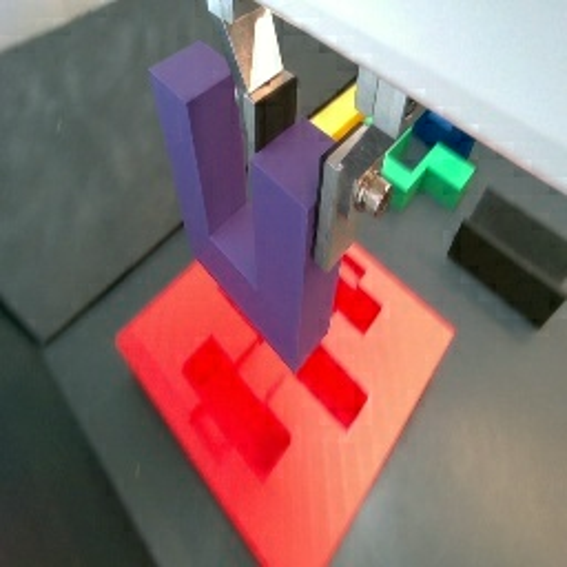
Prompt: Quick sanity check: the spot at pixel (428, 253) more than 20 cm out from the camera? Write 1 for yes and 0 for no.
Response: 1

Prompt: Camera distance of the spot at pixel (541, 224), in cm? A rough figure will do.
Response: 42

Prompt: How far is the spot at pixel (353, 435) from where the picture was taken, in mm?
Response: 286

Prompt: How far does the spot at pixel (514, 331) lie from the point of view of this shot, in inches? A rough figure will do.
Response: 16

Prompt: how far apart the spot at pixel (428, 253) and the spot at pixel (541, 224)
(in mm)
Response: 134

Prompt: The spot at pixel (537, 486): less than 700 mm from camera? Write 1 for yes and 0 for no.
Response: 1

